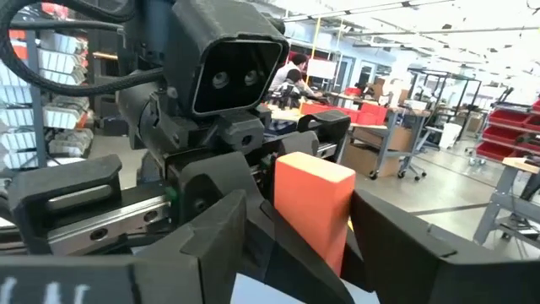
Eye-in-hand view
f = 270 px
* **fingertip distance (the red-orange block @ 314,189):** 11 millimetres
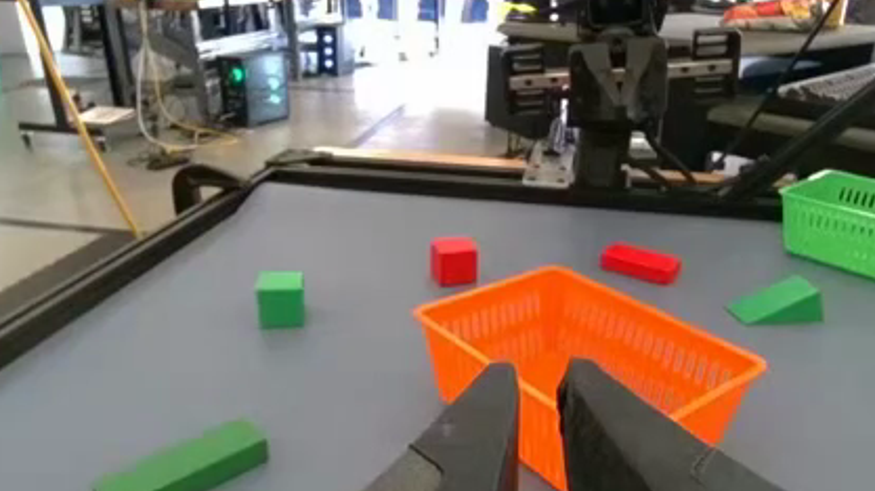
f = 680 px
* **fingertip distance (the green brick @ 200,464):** 261 millimetres
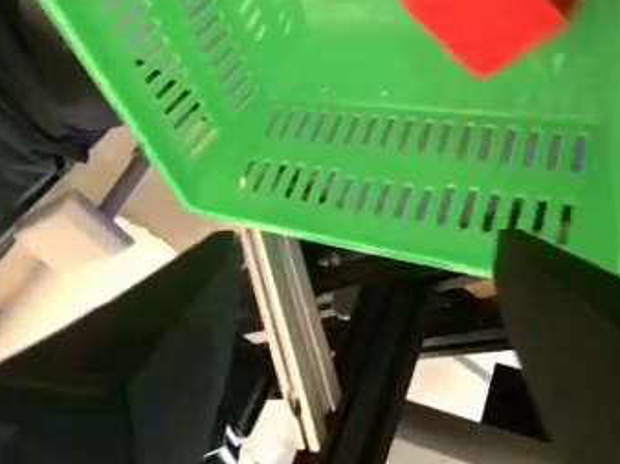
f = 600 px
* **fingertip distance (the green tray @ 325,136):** 107 millimetres
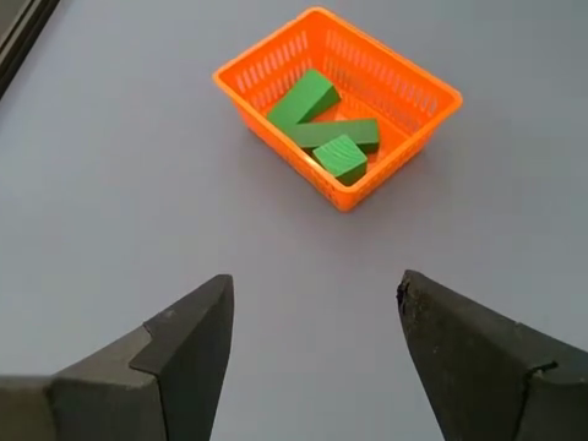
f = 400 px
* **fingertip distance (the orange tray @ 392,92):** 248 millimetres
